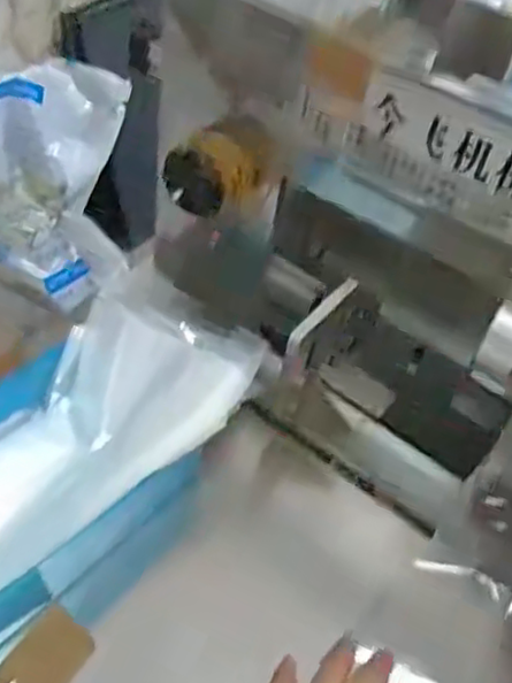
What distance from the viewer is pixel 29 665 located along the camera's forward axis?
0.46m

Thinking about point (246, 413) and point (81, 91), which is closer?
point (246, 413)

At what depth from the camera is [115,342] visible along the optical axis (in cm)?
53.8

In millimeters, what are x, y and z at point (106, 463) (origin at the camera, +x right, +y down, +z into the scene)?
(-102, 83, 509)

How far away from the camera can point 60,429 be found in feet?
1.73

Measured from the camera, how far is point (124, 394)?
52.1 centimetres

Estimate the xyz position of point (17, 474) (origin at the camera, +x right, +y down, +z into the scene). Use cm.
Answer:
(-16.1, 9.0, 50.2)

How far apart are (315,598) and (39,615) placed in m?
0.19

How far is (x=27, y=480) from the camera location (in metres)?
0.50

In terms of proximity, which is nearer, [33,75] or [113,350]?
[113,350]

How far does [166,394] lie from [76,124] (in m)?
1.13

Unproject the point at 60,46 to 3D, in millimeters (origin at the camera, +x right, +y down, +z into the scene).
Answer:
(-432, -652, 1589)

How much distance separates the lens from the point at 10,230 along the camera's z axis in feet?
4.67

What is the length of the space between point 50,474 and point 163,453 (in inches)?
3.20

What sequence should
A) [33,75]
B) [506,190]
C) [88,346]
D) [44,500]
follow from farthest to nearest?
[33,75]
[88,346]
[44,500]
[506,190]

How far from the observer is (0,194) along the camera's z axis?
1.39 metres

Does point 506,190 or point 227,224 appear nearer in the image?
point 506,190

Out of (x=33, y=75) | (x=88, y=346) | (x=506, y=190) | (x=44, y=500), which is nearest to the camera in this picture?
(x=506, y=190)

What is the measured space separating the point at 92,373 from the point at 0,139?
961 millimetres

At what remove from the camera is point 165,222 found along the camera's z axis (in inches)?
23.29

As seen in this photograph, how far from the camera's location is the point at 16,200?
1.42m

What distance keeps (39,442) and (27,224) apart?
101.1 cm

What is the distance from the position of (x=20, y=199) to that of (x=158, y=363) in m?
1.03
